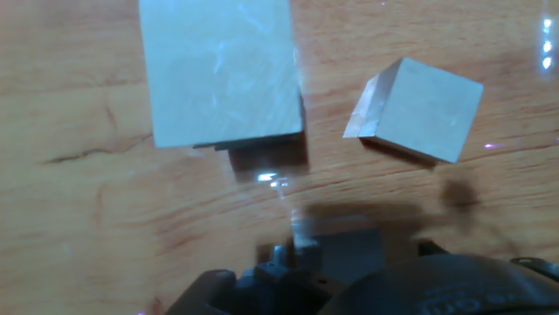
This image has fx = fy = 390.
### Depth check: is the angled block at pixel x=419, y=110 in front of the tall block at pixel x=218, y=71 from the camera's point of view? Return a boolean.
False

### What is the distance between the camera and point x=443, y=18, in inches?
About 12.9 inches

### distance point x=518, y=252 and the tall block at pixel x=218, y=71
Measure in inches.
About 12.2 inches

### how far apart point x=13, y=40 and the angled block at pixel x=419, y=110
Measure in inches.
About 12.9 inches

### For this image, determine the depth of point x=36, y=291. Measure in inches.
About 13.2 inches

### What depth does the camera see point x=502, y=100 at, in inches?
About 13.0 inches

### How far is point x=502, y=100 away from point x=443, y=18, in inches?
About 3.3 inches

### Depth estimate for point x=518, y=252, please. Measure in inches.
About 13.2 inches

